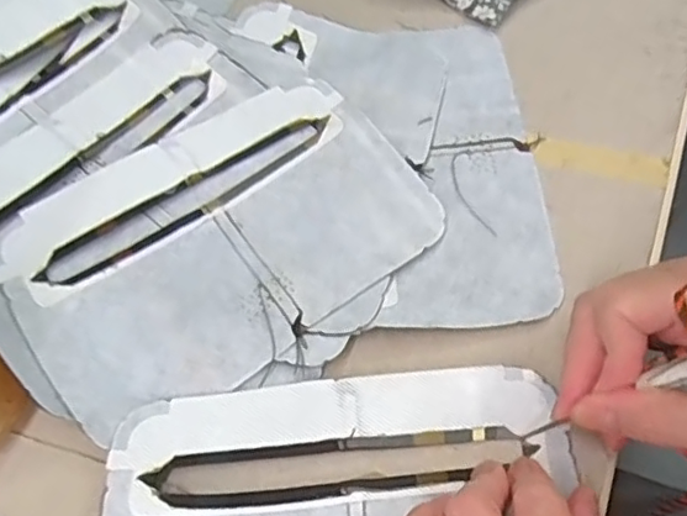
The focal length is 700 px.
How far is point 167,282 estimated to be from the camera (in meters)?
0.339

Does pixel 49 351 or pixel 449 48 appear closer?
pixel 49 351

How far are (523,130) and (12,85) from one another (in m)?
0.277

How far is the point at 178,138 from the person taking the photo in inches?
14.69

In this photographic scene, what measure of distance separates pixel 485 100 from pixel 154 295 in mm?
208

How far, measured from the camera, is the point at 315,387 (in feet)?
1.024

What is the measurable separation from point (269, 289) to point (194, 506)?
0.102 metres

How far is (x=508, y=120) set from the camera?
38.4cm

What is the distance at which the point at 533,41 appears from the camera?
40.8 centimetres

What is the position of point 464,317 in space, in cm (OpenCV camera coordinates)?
(5.6, 2.8, 32.3)

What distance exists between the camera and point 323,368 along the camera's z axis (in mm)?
319

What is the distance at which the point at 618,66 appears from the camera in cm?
39.6

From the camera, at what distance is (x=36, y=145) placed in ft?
1.187

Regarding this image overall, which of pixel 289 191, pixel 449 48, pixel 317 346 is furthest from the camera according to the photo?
pixel 449 48

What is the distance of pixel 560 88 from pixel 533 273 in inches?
4.81

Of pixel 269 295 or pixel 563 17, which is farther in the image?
pixel 563 17

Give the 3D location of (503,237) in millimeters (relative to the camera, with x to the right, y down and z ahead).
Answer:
(80, -10, 346)

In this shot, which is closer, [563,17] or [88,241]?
[88,241]

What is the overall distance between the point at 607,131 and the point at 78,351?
29.0cm

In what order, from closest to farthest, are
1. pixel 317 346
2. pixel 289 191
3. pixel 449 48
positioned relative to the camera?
pixel 317 346 < pixel 289 191 < pixel 449 48

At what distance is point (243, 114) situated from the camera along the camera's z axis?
38.2 centimetres

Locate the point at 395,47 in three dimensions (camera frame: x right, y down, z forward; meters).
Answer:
(0.031, -0.126, 0.416)

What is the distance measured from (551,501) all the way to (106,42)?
326 mm
